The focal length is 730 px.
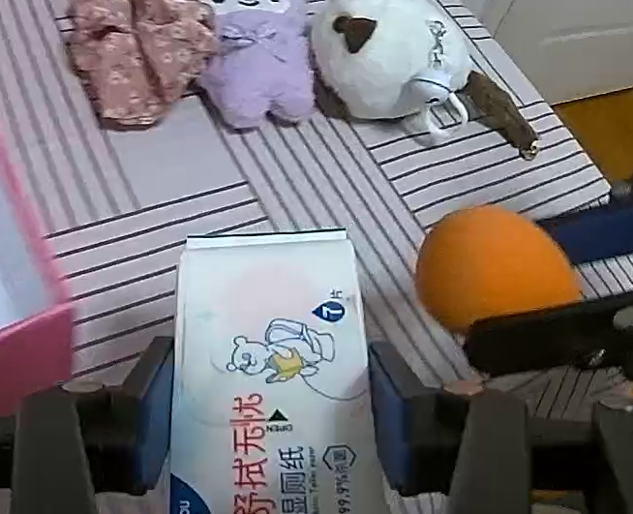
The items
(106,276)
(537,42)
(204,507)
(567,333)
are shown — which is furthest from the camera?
(537,42)

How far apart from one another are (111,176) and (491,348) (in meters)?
0.194

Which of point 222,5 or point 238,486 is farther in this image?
point 222,5

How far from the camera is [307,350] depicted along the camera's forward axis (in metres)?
0.148

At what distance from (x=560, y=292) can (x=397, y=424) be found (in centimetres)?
10.2

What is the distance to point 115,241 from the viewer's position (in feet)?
0.974

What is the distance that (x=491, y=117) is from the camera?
394 millimetres

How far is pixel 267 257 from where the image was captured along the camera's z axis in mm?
161

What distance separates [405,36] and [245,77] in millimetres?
79

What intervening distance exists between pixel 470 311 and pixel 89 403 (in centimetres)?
11.9

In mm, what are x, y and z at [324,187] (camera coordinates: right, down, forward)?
(4, -33, 345)

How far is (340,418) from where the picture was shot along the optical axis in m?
0.140

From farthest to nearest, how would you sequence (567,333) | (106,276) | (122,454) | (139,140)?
(139,140) → (106,276) → (567,333) → (122,454)

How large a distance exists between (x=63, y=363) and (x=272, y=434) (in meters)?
0.076

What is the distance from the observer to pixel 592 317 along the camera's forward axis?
0.175 metres

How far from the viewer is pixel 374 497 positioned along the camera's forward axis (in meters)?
0.131

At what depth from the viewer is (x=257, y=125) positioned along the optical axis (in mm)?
354

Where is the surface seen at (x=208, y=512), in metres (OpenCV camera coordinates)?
(-0.019, 0.048, 0.127)

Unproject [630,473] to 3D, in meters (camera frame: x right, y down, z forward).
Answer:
(0.037, 0.026, 0.077)

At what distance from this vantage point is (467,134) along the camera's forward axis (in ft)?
1.295

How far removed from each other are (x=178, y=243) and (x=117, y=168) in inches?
1.86
